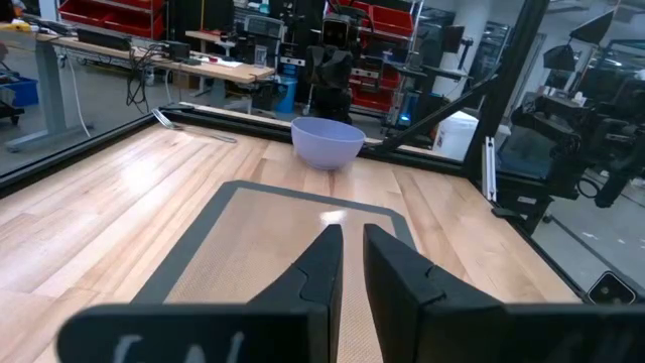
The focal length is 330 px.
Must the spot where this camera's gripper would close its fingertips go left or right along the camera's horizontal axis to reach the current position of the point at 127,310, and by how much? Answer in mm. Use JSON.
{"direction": "left", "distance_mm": 31}

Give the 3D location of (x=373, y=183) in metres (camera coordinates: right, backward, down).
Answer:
(0.094, -0.639, -0.003)

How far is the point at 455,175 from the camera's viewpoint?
0.777m

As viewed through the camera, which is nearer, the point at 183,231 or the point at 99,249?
the point at 99,249

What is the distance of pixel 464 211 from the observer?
603 mm

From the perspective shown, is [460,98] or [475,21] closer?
[460,98]

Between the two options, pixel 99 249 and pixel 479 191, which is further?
pixel 479 191

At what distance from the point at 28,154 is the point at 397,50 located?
3298 mm

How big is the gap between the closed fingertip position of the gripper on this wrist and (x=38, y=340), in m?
0.273

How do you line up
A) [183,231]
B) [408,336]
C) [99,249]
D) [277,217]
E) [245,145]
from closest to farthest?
[408,336], [99,249], [183,231], [277,217], [245,145]

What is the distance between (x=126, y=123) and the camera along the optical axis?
0.627 m

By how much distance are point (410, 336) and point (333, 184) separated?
0.534 m

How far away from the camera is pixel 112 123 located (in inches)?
105.92

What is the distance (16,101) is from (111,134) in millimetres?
2906

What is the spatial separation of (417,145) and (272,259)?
2.037 ft

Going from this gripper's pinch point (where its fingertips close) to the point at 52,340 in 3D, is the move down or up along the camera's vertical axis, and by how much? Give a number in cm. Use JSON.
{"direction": "down", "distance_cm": 9.6}

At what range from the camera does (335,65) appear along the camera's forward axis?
521 millimetres

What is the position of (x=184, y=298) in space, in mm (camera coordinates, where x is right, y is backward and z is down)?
(-129, -298, 105)

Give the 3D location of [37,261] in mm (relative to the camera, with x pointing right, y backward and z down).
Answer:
(-270, -304, 72)

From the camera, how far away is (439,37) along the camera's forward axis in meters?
3.444

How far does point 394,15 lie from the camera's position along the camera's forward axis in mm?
3421

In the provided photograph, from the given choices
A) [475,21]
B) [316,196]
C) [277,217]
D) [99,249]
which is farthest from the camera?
[475,21]

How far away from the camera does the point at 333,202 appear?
0.534 meters

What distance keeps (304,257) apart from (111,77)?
4870 millimetres

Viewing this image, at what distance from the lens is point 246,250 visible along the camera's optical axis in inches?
14.91

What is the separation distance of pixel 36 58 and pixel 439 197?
110.32 inches

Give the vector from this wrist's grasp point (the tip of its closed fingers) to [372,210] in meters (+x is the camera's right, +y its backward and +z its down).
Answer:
(0.067, -0.426, 0.023)
